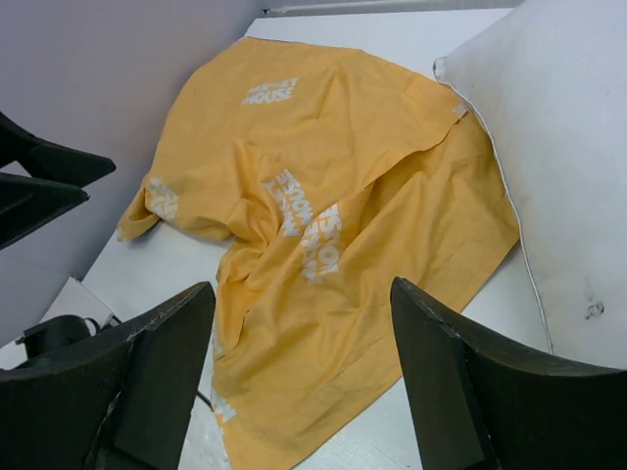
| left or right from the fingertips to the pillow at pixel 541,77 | right |
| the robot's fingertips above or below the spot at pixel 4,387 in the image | above |
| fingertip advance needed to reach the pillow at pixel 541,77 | 213 mm |
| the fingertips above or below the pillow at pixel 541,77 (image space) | below |
